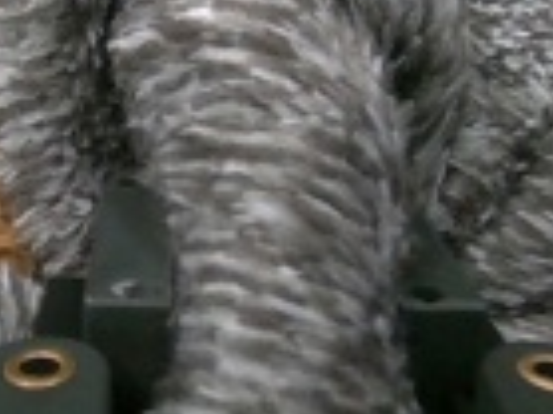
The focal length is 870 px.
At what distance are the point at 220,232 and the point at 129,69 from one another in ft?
0.068

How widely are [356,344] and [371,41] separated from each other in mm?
32

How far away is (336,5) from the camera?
0.088 m

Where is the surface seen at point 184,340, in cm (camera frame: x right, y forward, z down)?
(-0.8, 7.3, 1.1)

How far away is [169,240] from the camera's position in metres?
0.081

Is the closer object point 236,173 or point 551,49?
point 236,173

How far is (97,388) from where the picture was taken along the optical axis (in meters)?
0.067

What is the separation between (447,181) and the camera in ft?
0.348

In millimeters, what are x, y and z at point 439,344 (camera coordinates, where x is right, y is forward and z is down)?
(14, 80, 12)

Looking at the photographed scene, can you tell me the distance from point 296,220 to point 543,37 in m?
0.063

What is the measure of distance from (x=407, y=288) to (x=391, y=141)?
1.4 centimetres

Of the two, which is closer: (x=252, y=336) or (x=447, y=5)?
(x=252, y=336)

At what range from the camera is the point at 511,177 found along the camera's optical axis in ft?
0.361

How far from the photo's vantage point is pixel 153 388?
7.4cm

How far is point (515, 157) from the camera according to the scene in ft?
0.363

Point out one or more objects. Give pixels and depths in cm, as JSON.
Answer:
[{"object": "scarf", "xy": [252, 89], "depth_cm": 8.1}]

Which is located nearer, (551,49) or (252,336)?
(252,336)

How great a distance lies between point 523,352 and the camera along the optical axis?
75 mm
